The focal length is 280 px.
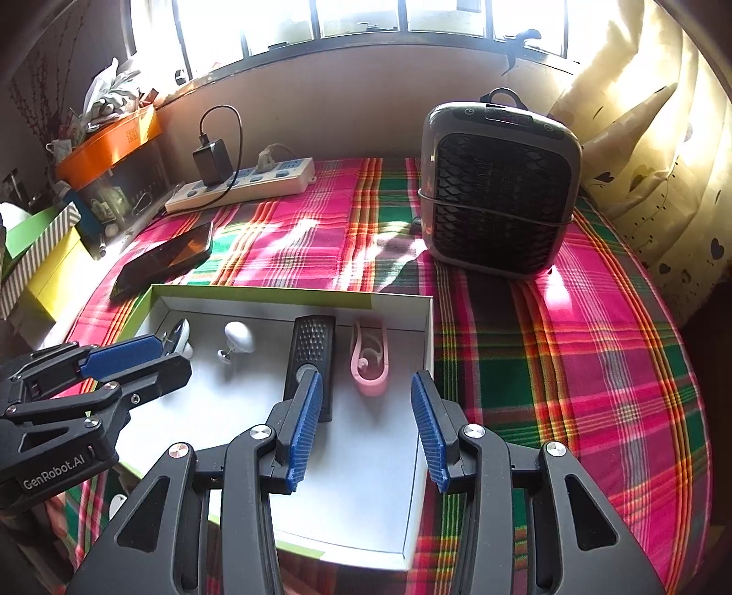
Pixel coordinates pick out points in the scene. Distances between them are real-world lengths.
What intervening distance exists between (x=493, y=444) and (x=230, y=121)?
23.70 inches

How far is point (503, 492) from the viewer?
51 mm

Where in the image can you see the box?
[423,357]

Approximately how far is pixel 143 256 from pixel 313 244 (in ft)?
0.814

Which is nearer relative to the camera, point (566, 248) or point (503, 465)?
point (503, 465)

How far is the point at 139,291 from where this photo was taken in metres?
0.258

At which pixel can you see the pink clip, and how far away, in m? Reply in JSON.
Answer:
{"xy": [369, 362], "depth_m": 0.161}

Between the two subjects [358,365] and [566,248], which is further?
[566,248]

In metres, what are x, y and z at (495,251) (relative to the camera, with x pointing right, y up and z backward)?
(0.098, 0.042, -0.192)

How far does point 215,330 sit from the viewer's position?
0.679 feet

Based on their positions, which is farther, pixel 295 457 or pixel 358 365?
pixel 358 365

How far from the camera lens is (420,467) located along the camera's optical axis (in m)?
0.132

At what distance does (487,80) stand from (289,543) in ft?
1.858

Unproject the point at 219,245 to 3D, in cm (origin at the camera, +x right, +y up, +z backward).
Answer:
(-16.7, 7.2, -29.0)

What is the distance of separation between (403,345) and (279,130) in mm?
460

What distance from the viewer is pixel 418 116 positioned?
37.6 centimetres

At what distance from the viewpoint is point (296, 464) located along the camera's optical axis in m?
0.070

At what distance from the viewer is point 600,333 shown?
0.558 feet

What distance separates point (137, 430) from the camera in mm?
151
